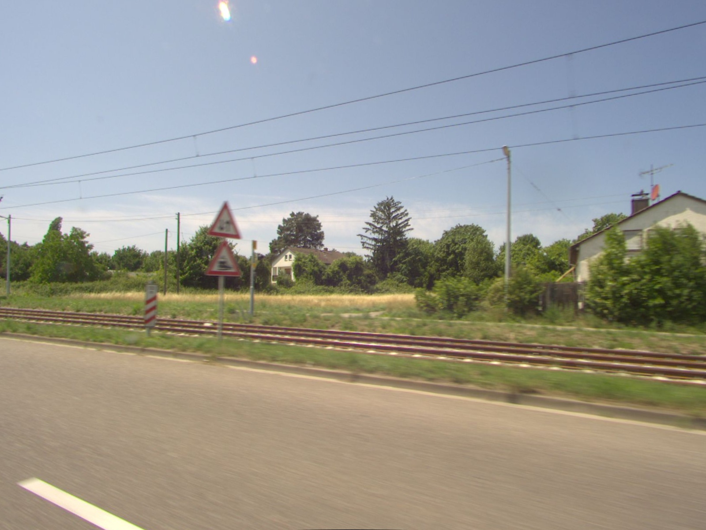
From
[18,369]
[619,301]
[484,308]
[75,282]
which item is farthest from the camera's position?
[75,282]

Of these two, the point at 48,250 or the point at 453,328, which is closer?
the point at 453,328

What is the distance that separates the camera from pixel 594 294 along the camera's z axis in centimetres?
1929

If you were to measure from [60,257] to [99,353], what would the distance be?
56602 millimetres

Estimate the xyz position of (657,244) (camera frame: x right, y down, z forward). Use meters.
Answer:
(12.72, -0.80, 18.22)

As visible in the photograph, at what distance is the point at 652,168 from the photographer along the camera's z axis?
28.4 metres

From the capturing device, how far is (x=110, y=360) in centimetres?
796

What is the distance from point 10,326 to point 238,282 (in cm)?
6002

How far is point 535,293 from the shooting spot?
845 inches

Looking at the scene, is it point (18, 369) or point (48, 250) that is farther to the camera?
point (48, 250)

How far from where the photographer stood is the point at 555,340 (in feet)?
44.4

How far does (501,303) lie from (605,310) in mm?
5169

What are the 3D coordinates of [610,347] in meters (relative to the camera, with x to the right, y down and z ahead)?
(7.54, 2.32, 12.70)

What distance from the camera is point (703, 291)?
57.4ft

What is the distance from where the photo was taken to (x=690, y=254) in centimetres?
1758

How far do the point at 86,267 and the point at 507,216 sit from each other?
184 ft

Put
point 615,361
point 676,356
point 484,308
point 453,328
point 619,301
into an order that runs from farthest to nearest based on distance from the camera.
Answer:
point 484,308 → point 619,301 → point 453,328 → point 676,356 → point 615,361

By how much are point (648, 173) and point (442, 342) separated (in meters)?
23.9

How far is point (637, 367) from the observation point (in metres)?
9.96

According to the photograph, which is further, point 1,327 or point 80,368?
point 1,327

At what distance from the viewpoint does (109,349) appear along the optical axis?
9343 millimetres

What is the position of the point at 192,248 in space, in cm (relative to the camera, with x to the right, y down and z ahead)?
(-2442, -231, 6560)

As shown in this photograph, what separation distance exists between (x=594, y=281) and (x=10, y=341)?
21150 mm
